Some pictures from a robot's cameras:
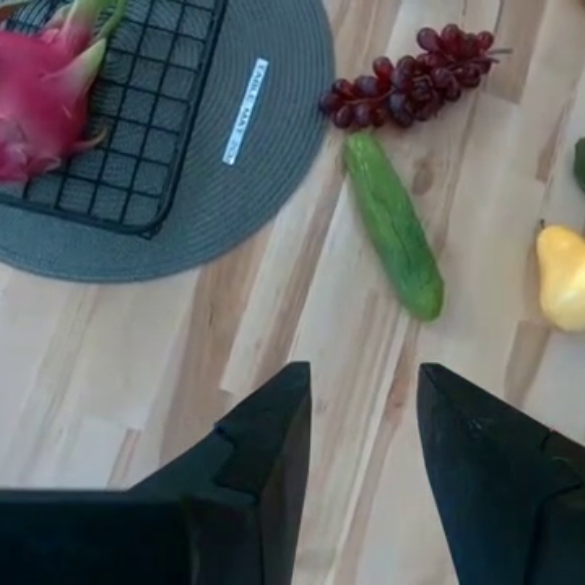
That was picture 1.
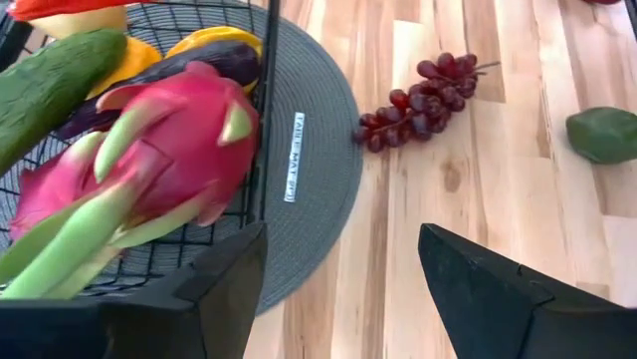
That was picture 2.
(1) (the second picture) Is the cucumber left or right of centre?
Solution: left
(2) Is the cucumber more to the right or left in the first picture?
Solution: right
